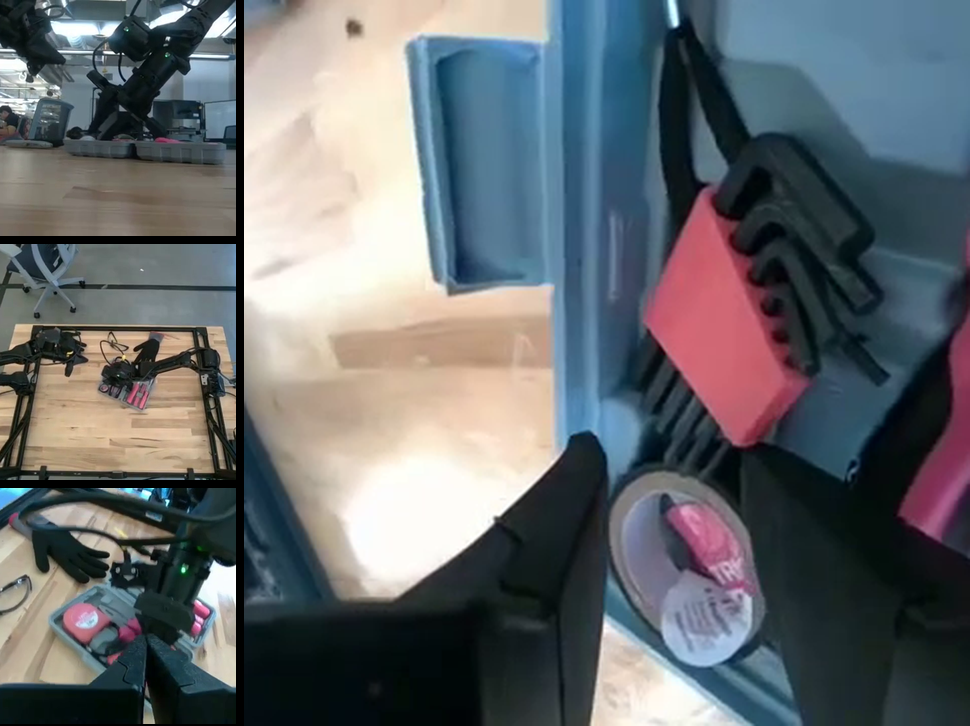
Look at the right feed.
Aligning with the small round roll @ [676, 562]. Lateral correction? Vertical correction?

Left: 0 cm, down: 3 cm

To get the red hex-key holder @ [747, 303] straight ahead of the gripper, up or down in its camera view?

Up

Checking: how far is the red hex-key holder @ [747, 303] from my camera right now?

10 cm

